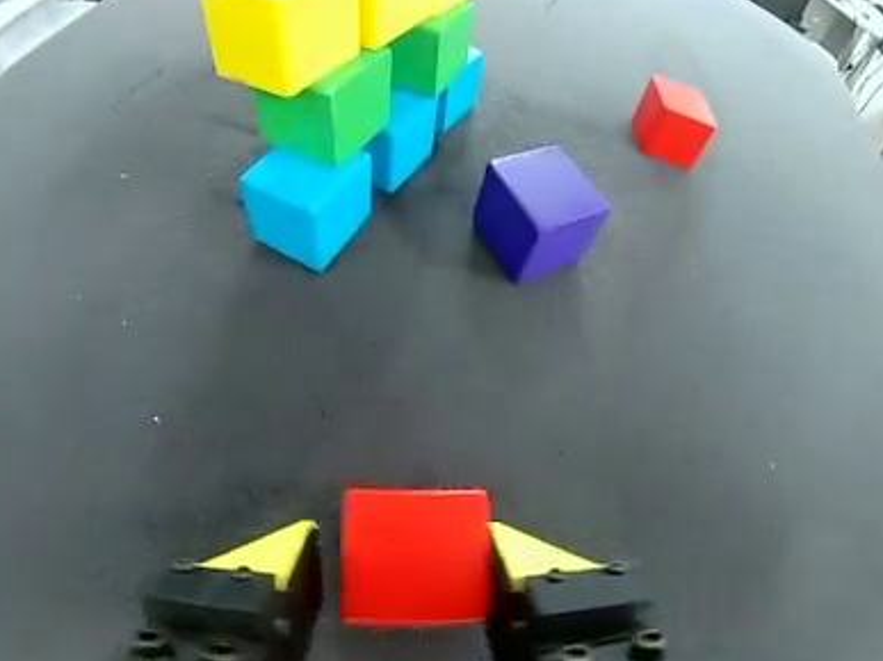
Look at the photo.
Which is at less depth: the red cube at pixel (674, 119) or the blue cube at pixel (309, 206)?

blue cube

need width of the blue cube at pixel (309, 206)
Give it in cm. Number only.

4.1

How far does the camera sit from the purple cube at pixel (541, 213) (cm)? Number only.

13.4

